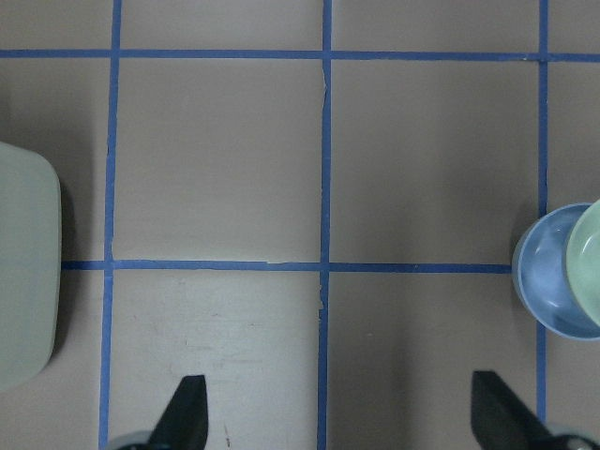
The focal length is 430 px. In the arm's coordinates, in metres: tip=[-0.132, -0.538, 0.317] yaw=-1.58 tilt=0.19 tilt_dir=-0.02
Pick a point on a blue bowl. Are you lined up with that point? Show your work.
Blue bowl: at (540, 281)
Going straight down, the gripper lands at: (316, 301)
Offset right in the picture ≈ 0.245 m
Offset up in the picture ≈ 0.018 m
Picture right, in the arm's axes = (cos(yaw), sin(yaw)) = (cos(-1.58), sin(-1.58)) = (-0.009, -1.000)
Picture up, in the arm's axes = (-sin(yaw), cos(yaw)) = (1.000, -0.009)
Move = offset right × picture right + offset up × picture up = 0.245 × (-0.009, -1.000) + 0.018 × (1.000, -0.009) = (0.016, -0.245) m
Goal = tip + move = (-0.132, -0.538) + (0.016, -0.245) = (-0.116, -0.783) m
Distance to move = √(0.016² + (-0.245)²) = 0.246 m
Lined up (within 0.02 m)? 0.246 ≥ 0.02, so no
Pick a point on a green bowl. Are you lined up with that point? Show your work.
Green bowl: at (582, 262)
Going straight down, the gripper lands at: (316, 301)
Offset right in the picture ≈ 0.258 m
Offset up in the picture ≈ 0.039 m
Picture right, in the arm's axes = (cos(yaw), sin(yaw)) = (cos(-1.58), sin(-1.58)) = (-0.009, -1.000)
Picture up, in the arm's axes = (-sin(yaw), cos(yaw)) = (1.000, -0.009)
Move = offset right × picture right + offset up × picture up = 0.258 × (-0.009, -1.000) + 0.039 × (1.000, -0.009) = (0.037, -0.258) m
Goal = tip + move = (-0.132, -0.538) + (0.037, -0.258) = (-0.095, -0.796) m
Distance to move = √(0.037² + (-0.258)²) = 0.261 m
Lined up (within 0.02 m)? 0.261 ≥ 0.02, so no
